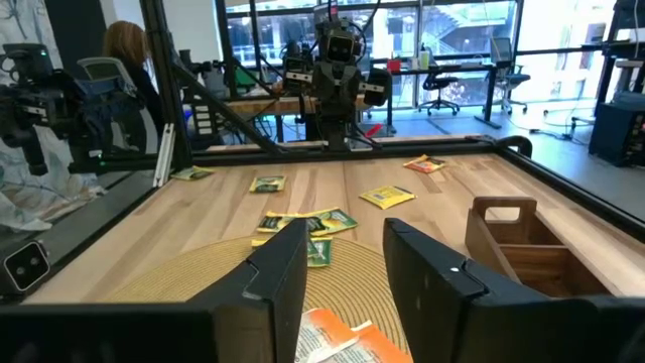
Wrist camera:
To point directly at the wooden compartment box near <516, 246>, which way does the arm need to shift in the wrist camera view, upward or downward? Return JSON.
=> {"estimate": "down"}
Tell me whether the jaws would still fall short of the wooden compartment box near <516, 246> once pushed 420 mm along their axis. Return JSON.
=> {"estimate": false}
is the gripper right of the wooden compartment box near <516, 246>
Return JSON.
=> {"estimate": false}
